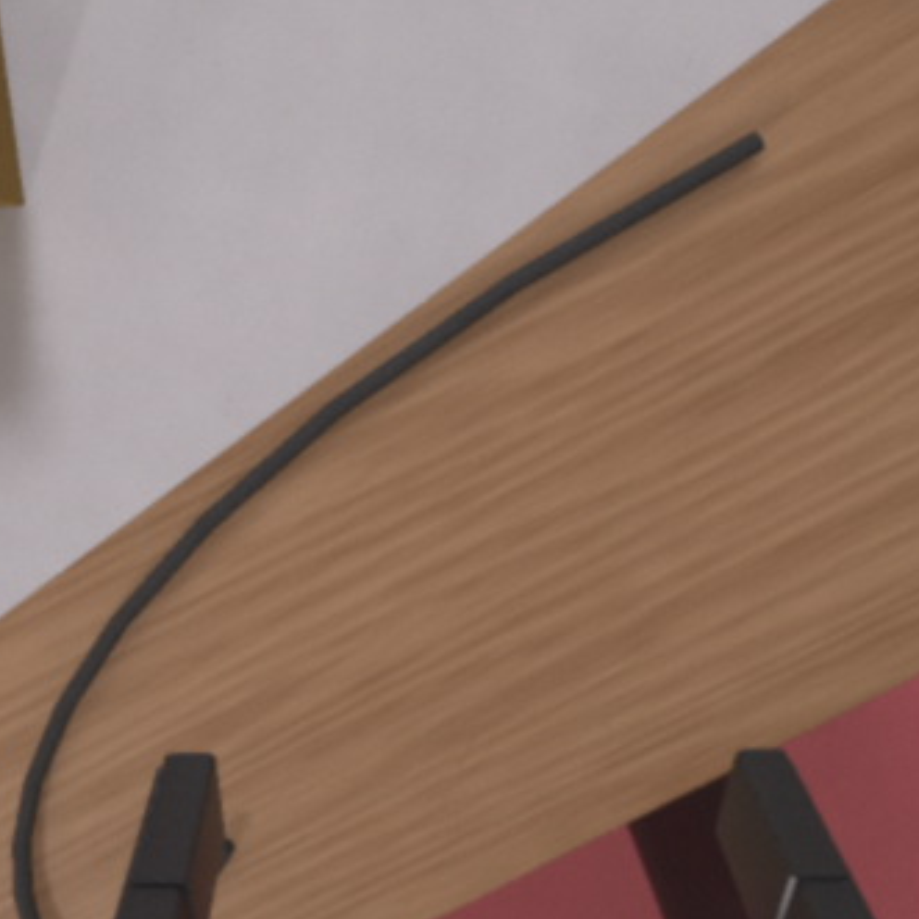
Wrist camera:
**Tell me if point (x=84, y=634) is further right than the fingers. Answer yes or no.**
No

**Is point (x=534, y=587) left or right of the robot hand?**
right

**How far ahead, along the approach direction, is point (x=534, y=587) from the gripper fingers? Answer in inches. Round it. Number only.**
4

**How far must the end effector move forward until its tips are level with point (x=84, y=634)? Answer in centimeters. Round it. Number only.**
10

